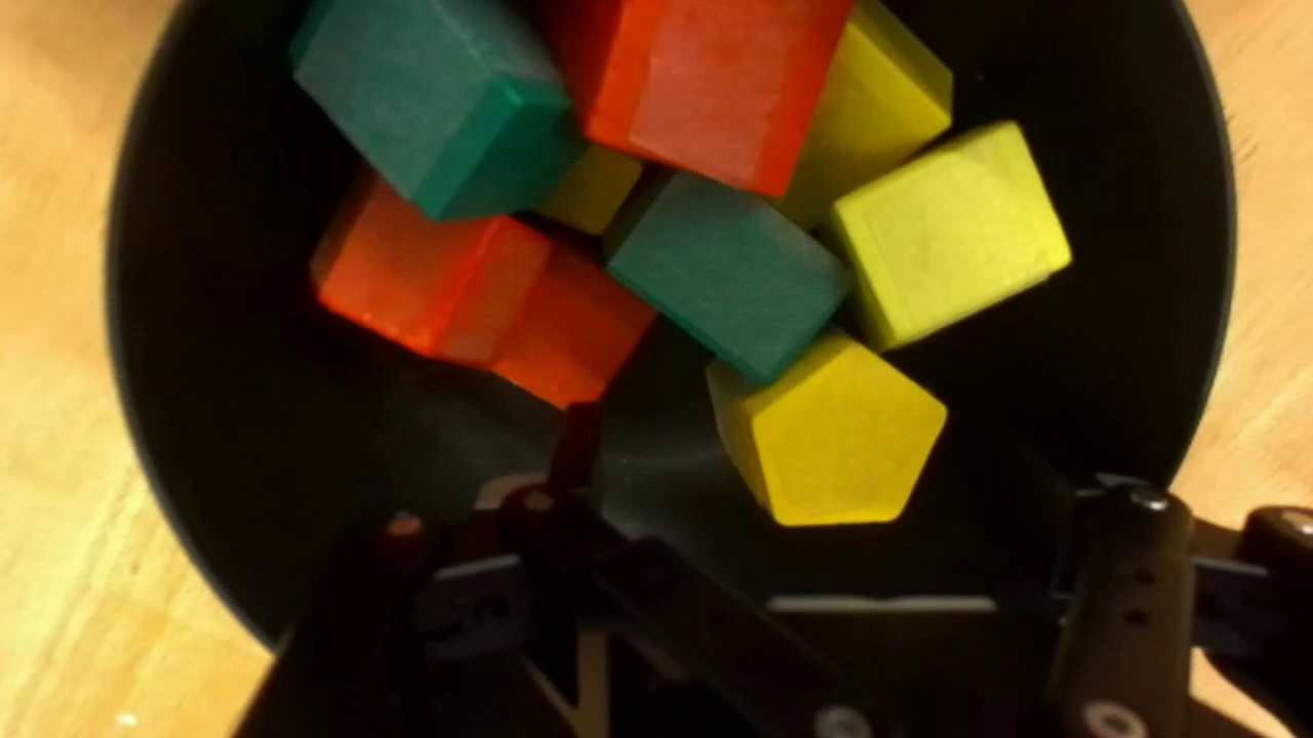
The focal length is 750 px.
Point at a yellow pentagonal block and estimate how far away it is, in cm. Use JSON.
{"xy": [850, 442], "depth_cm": 13.6}
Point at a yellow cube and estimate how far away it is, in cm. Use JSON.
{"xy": [955, 236], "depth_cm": 12.4}
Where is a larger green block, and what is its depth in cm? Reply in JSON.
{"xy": [440, 103], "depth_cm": 11.2}
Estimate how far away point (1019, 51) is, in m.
0.124
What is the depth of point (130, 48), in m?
0.161
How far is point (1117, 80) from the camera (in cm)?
11.3
